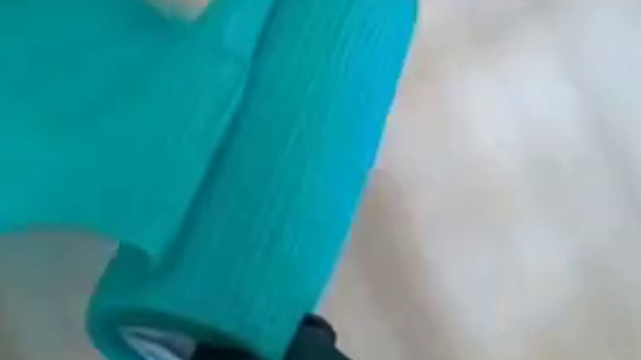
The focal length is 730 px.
depth to the short roll at pixel (275,210)	10.4 cm
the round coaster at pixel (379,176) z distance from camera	not in this picture
real distance pixel (248,289) to pixel (284,313)	0.6 cm
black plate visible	no
